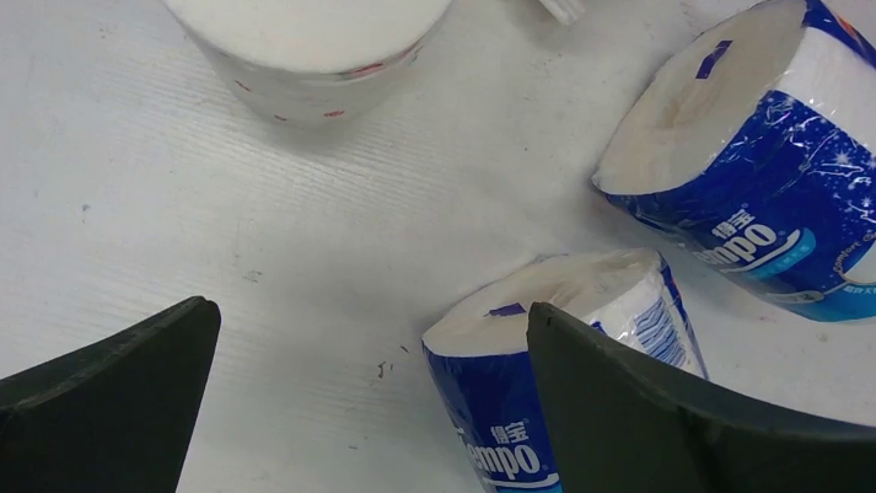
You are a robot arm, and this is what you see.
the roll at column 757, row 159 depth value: 19.6 centimeters
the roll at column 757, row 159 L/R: right
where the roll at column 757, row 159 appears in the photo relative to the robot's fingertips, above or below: above
